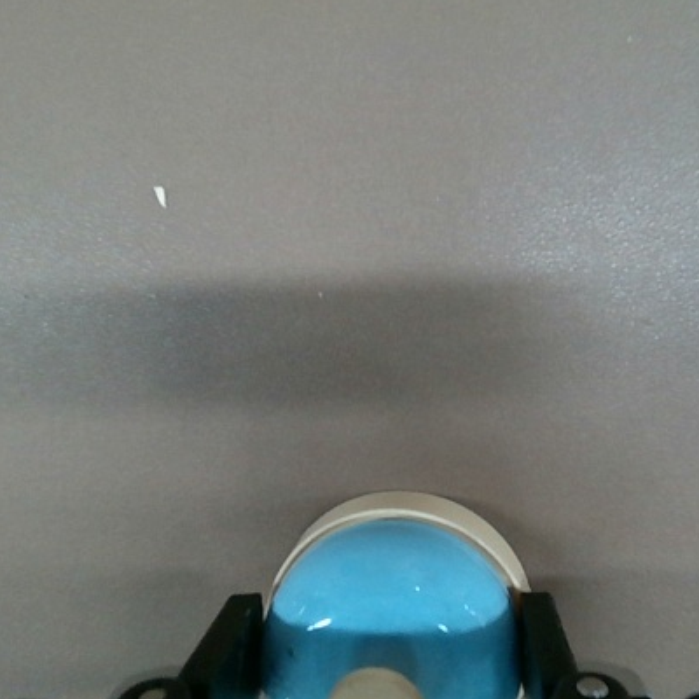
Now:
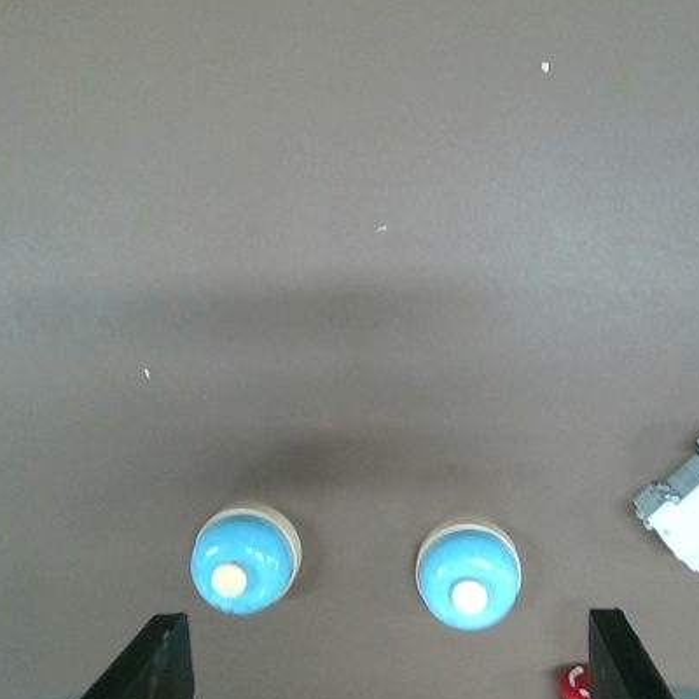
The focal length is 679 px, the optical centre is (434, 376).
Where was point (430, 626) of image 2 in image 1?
out of view
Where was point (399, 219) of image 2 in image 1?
out of view
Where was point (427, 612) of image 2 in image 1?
out of view
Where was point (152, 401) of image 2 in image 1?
[160, 268]
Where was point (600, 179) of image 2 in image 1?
out of view
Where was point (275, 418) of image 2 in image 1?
[471, 308]
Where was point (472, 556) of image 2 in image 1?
out of view
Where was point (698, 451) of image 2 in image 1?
out of view
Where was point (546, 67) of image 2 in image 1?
out of view
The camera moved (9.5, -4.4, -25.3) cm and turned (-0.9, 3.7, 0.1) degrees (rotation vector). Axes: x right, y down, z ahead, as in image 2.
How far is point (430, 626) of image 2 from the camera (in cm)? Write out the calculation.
Same point in image 1: out of view, so can't triangulate
Depth by eye ≈ 42.5 cm
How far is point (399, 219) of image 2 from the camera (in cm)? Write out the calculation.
Same point in image 1: out of view, so can't triangulate
Depth by eye ≈ 39.1 cm
